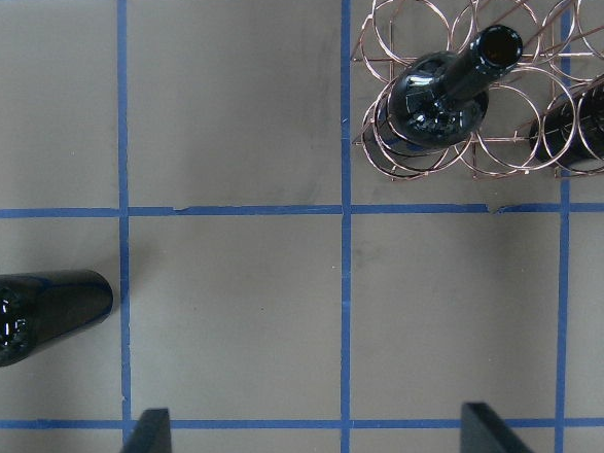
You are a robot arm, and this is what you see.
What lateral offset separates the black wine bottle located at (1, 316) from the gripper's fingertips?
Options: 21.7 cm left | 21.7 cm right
21.7 cm left
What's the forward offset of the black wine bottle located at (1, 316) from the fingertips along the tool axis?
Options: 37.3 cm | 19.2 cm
19.2 cm
